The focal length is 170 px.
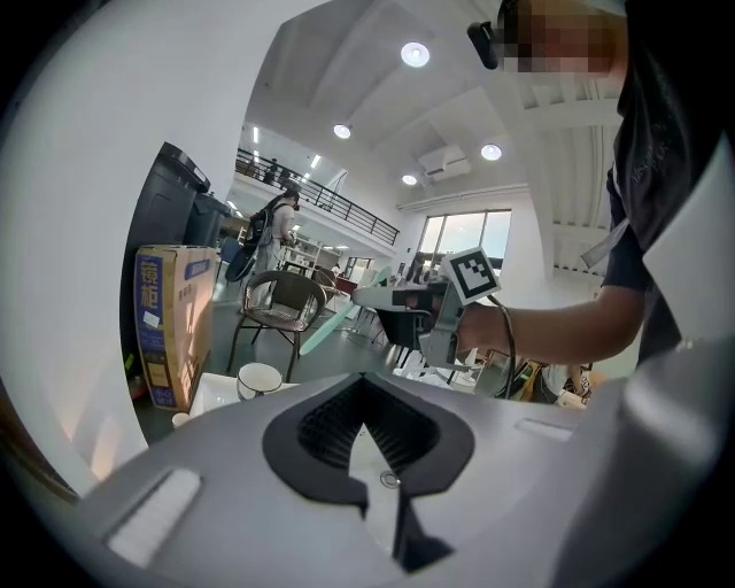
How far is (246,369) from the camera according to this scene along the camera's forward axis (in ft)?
0.819

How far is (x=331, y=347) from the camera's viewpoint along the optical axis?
193.9 centimetres

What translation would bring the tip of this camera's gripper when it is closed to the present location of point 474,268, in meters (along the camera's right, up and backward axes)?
(0.126, 0.083, -0.081)

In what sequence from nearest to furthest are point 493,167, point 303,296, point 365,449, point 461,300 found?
1. point 461,300
2. point 365,449
3. point 303,296
4. point 493,167

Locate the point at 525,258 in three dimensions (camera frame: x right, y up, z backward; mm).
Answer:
(3891, 802, -3303)

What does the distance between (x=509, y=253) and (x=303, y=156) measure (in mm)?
6900

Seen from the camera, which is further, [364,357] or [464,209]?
[464,209]

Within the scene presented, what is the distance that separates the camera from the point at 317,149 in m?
4.600

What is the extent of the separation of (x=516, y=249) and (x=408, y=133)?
176.64 inches

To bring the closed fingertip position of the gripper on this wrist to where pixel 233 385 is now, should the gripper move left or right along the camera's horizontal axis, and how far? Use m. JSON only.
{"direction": "left", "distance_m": 0.263}

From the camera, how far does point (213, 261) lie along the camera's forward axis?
833 mm

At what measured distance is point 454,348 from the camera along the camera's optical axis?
0.676ft

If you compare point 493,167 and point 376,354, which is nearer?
point 376,354

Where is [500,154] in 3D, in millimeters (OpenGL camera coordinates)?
(3195, 3268, -2836)

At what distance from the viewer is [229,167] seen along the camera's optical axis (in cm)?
215.1

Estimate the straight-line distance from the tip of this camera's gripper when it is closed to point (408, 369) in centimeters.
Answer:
37.2

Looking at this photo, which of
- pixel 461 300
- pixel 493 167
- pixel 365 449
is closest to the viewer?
pixel 461 300

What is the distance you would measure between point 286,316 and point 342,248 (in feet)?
19.317

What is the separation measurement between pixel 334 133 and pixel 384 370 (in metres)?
6.520

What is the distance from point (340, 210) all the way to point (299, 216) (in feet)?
4.958

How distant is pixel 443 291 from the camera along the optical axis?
0.664 feet

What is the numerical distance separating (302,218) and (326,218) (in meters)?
0.811

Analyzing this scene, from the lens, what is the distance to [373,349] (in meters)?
2.330

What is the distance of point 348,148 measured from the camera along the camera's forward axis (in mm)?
4791

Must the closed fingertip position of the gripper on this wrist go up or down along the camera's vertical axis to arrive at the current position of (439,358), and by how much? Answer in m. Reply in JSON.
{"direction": "down", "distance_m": 0.032}

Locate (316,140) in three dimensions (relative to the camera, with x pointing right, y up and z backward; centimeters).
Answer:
(-155.7, 482.2, -438.0)

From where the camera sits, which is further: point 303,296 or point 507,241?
point 507,241
